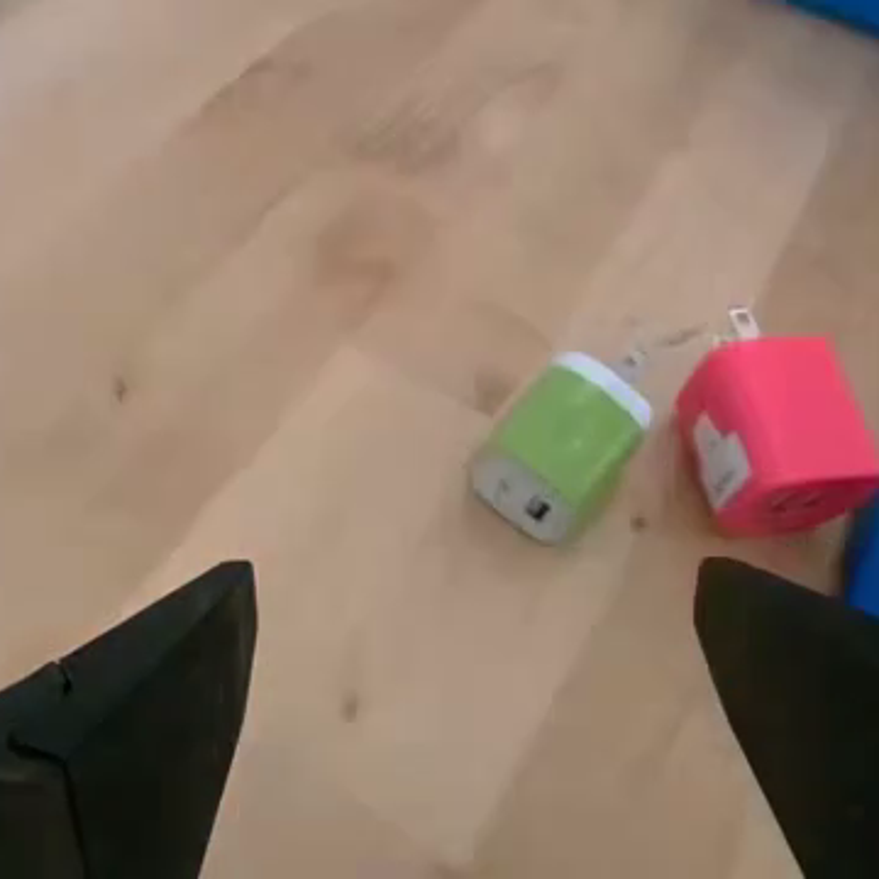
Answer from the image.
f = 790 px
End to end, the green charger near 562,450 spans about 4.4 centimeters.
